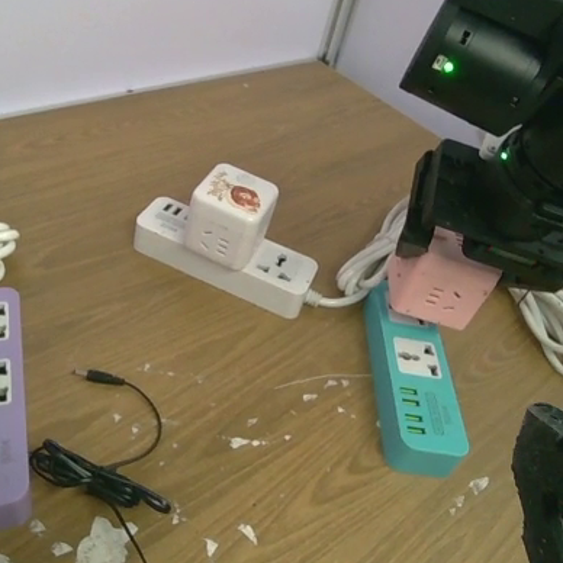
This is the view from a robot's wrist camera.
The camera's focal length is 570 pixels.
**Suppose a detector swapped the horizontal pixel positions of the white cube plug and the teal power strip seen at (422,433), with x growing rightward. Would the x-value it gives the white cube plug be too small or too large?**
too large

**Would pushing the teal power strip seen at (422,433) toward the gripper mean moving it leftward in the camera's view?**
yes

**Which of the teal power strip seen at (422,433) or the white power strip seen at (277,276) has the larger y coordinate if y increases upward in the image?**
the white power strip

